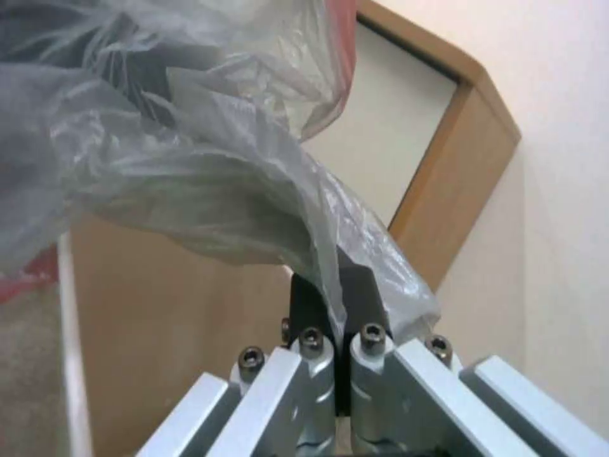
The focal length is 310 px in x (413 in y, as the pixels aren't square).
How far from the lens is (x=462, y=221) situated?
0.52 m

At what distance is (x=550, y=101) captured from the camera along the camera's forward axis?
1.641 ft

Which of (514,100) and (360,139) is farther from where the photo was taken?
(514,100)

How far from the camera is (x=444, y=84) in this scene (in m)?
0.29

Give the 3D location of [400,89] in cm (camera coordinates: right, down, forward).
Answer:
(9.7, -10.7, 31.3)

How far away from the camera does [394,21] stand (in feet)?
0.97

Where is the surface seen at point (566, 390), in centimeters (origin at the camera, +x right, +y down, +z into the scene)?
(42.5, 19.5, 49.5)

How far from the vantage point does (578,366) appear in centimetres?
48.4

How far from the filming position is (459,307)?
60.2cm

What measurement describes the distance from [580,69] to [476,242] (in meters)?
0.25

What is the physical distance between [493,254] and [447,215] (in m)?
0.19

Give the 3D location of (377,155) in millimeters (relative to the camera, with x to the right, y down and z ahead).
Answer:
(78, -61, 333)

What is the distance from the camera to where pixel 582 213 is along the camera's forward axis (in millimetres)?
477

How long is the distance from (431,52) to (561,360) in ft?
1.54

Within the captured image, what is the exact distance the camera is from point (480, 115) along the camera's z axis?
330 millimetres

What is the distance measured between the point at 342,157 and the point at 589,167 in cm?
41.2

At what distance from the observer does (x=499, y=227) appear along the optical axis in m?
0.55

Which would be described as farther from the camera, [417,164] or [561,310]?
[561,310]

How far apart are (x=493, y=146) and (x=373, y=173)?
8.35 inches

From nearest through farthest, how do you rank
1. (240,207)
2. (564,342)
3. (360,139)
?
(240,207) < (360,139) < (564,342)

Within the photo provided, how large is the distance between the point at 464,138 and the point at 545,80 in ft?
1.02

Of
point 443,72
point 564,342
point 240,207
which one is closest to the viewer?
point 240,207

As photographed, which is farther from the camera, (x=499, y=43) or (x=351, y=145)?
(x=499, y=43)
